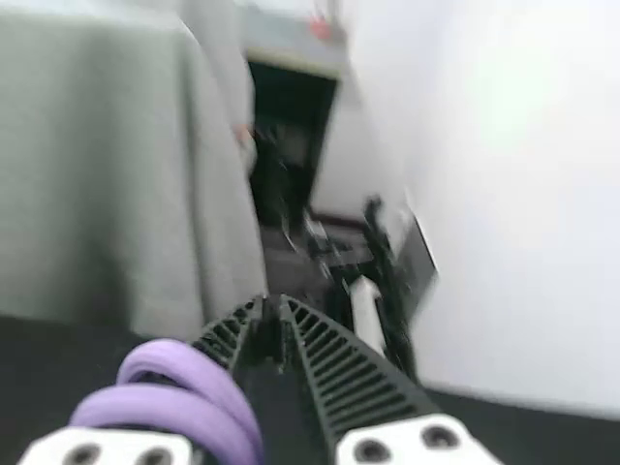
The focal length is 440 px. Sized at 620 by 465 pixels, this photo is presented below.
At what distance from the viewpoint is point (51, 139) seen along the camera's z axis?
43.8 cm

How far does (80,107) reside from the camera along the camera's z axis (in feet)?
1.415

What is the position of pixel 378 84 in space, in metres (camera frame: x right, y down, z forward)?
(0.263, -0.509, 1.557)

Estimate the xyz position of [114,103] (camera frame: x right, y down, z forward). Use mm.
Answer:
(-188, -124, 436)

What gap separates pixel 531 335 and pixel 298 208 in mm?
1100

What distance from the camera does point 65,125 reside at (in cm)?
43.6

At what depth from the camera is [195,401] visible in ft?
0.290

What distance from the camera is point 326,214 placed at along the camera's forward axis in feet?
6.170

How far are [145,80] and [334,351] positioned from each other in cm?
39.6

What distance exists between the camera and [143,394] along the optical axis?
0.289ft

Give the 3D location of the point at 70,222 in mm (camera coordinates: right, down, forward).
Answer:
(-261, -7, 491)

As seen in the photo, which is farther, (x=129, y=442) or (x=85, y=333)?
(x=85, y=333)

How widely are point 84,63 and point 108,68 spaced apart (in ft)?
0.069

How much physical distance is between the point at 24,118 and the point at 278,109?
3.774ft

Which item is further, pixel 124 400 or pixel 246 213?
pixel 246 213

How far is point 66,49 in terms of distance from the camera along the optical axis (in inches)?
15.90

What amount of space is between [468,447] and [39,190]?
0.496 metres

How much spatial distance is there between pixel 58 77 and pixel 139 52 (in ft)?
0.257

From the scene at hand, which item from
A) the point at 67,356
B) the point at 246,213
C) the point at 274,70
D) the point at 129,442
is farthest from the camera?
the point at 274,70

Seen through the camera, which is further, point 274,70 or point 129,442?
point 274,70

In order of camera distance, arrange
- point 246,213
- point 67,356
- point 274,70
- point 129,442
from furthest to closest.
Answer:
point 274,70, point 246,213, point 67,356, point 129,442

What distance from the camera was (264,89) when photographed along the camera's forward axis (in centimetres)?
146.6

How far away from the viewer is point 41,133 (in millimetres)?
433
